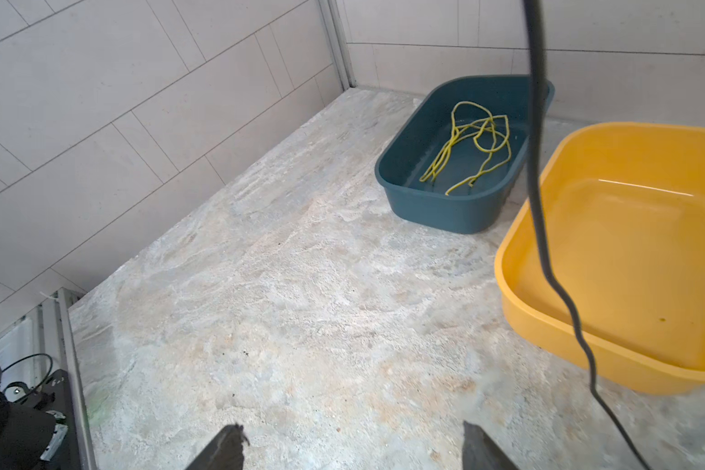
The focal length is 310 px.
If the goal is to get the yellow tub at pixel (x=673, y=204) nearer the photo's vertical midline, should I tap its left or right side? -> right
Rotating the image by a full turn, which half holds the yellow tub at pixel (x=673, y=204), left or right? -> right
